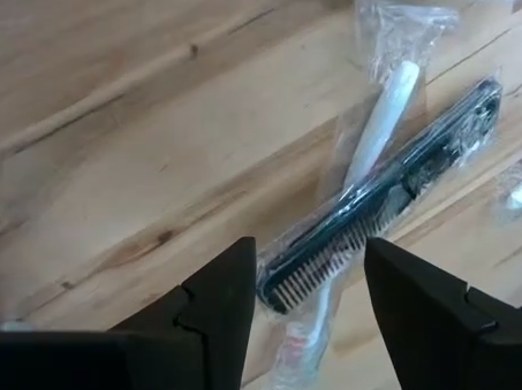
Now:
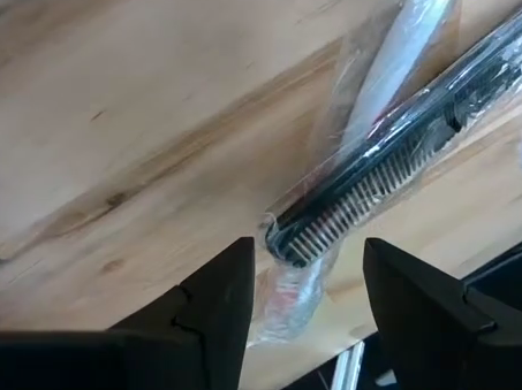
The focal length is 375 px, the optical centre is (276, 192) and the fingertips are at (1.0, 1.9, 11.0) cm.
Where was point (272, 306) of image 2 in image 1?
[282, 352]
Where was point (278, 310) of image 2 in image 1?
[288, 356]
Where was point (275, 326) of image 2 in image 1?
[286, 372]
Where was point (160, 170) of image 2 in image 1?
[201, 214]
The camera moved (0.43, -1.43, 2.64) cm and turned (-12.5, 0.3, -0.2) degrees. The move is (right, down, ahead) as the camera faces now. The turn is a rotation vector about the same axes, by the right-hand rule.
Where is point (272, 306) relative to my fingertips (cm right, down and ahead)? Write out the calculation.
Same point in image 1: (282, 352)
Lens distortion: small
With the camera's turn undone = (282, 352) rotated by (12.5, -0.3, 0.2) degrees = (279, 262)
Parallax in y = 262 - 306 = -44 px
Pixels from centre = 262 - 192 = 70 px
Depth = (focal length * move down - pixels from centre * move ahead) / parallax = (375 * (-1.43) - 70 * 2.64) / (-44) = (-536.25 - 184.8) / (-44) = -721.05 / (-44) = 16.4 cm
Right of the camera = (x - centre x) * depth / focal length = (272 - 276) * 16.4 / 375 = -0.2 cm
Down from the camera = (y - centre y) * depth / focal length = (306 - 192) * 16.4 / 375 = 5.0 cm
Offset = (right, down, depth) - fingertips = (-0.2, 5.0, 16.4) - (1.0, 1.9, 11.0) = (-1.2, 3.1, 5.4) cm
Between the fingers? no
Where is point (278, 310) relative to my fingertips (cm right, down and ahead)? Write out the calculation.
Same point in image 1: (288, 356)
Lens distortion: small
With the camera's turn undone = (288, 356) rotated by (12.5, -0.3, 0.2) degrees = (285, 266)
Parallax in y = 266 - 310 = -44 px
Pixels from centre = 266 - 192 = 74 px
Depth = (focal length * move down - pixels from centre * move ahead) / parallax = (375 * (-1.43) - 74 * 2.64) / (-44) = (-536.25 - 195.36) / (-44) = -731.61 / (-44) = 16.6 cm
Right of the camera = (x - centre x) * depth / focal length = (278 - 276) * 16.6 / 375 = 0.1 cm
Down from the camera = (y - centre y) * depth / focal length = (310 - 192) * 16.6 / 375 = 5.2 cm
Offset = (right, down, depth) - fingertips = (0.1, 5.2, 16.6) - (1.0, 1.9, 11.0) = (-0.9, 3.3, 5.6) cm
Between the fingers? no
